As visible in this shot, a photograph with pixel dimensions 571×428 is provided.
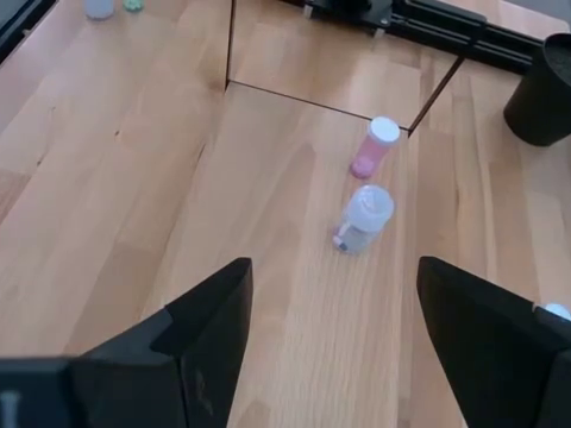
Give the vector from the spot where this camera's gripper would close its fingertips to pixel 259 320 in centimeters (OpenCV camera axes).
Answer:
(-3.5, 6.2, 18.1)

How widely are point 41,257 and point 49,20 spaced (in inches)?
12.02

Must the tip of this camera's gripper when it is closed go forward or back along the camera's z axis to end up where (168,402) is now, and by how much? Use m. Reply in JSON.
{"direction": "back", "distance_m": 0.054}

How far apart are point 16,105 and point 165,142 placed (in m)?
0.154

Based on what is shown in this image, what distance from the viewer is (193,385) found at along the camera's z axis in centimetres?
6.3

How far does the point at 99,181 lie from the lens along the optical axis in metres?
0.373

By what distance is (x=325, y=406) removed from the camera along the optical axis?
0.879 ft

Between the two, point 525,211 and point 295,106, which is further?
point 525,211

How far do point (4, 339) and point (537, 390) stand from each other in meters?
0.354

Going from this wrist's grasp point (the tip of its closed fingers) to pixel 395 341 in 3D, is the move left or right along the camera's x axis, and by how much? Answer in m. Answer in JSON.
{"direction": "right", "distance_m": 0.071}

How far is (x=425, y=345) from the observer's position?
347 millimetres

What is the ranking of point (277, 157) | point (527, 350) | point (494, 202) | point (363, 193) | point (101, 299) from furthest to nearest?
point (494, 202), point (277, 157), point (101, 299), point (363, 193), point (527, 350)

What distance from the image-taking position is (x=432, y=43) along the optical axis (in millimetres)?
565

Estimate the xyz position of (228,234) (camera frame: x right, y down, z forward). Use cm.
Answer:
(-4.6, 1.7, 32.0)

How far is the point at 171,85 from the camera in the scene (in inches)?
17.51

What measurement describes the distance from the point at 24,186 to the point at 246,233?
0.214m

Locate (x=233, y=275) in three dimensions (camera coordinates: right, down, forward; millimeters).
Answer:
(-12, 15, 93)

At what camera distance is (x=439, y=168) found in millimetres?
455

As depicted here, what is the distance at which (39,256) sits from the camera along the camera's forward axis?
33.1 cm

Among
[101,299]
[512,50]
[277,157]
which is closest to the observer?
[101,299]

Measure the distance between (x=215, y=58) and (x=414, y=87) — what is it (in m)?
0.268

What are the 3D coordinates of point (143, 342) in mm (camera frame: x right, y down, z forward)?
(-23, 21, 62)

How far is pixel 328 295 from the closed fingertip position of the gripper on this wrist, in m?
0.206

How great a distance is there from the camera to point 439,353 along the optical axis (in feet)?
0.316

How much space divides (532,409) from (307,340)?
0.774 feet

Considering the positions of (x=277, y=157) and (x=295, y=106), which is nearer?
(x=277, y=157)

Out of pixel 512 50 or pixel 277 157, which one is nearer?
pixel 277 157
